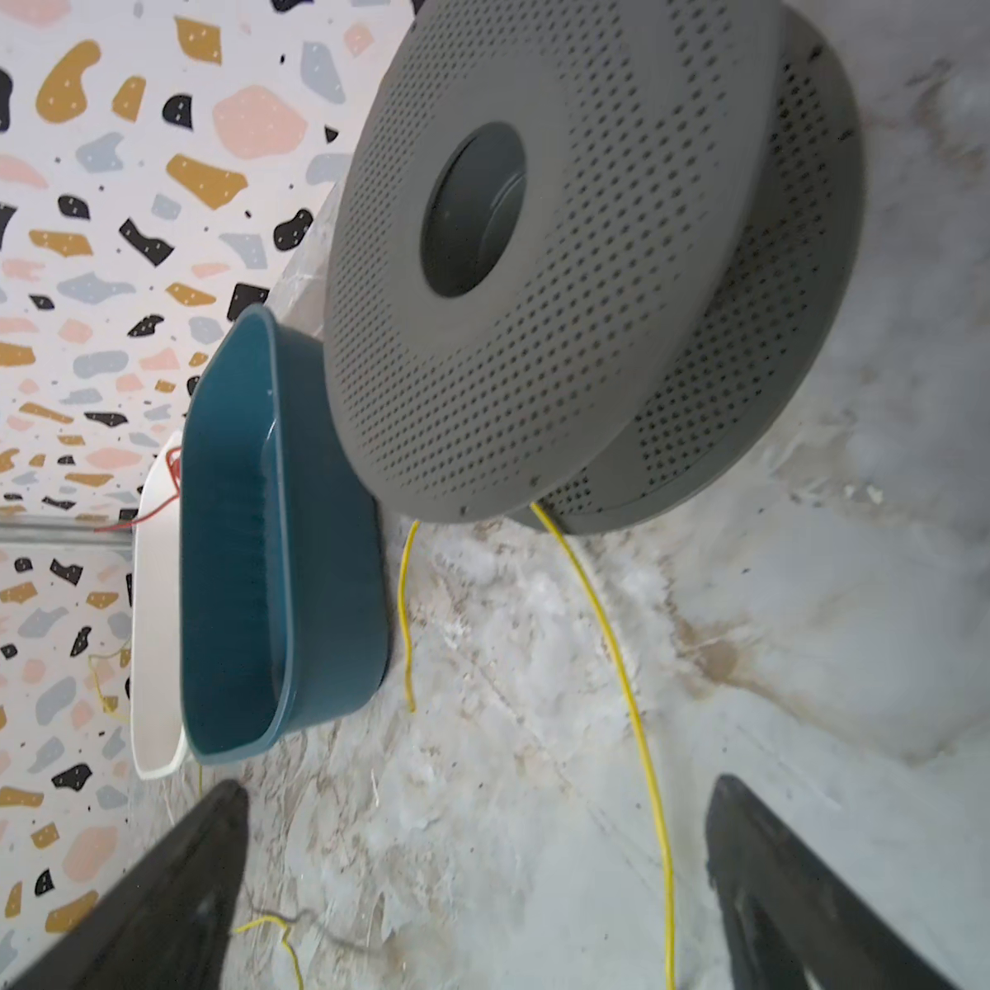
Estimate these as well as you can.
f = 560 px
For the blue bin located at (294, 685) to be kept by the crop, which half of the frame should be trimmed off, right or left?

Right.

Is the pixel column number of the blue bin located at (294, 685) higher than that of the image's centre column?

No.

